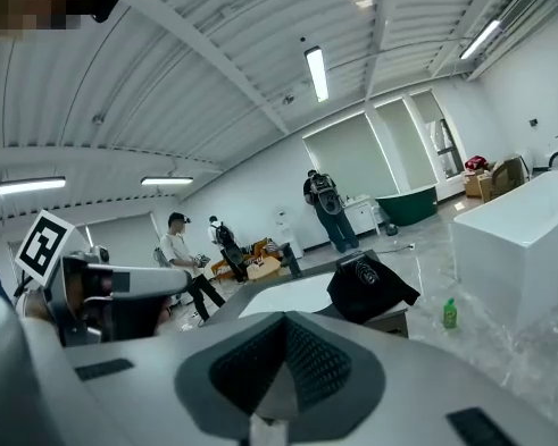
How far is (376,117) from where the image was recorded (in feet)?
10.522

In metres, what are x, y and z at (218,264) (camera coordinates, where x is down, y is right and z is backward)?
(1.130, -1.631, -4.421)

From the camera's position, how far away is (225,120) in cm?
260.1

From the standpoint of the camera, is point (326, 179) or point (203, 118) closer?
point (203, 118)

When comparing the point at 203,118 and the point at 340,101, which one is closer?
the point at 203,118

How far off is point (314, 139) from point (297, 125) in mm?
517

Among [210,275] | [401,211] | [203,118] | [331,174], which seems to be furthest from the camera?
[210,275]

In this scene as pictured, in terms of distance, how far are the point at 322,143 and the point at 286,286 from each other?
3.693m

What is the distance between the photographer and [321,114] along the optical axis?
10.773ft

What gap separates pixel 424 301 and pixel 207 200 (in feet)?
16.419

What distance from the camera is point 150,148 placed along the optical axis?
7.496 ft

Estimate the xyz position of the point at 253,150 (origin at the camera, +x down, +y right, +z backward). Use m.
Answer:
(-1.736, -0.599, -3.907)

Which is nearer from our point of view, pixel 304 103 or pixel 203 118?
pixel 203 118

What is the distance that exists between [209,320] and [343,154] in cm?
393.8

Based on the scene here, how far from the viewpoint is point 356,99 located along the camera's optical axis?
299.3cm

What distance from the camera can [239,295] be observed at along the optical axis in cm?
93.1

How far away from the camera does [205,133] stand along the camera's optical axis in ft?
8.800

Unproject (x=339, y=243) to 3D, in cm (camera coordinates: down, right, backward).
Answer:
(37.2, 110.1, -301.3)

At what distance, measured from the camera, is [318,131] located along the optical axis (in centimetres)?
362.9

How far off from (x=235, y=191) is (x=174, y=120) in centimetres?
247.3

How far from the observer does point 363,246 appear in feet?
9.336

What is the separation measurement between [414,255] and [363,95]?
332.4 cm

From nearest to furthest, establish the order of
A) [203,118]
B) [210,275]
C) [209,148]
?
[203,118] < [209,148] < [210,275]
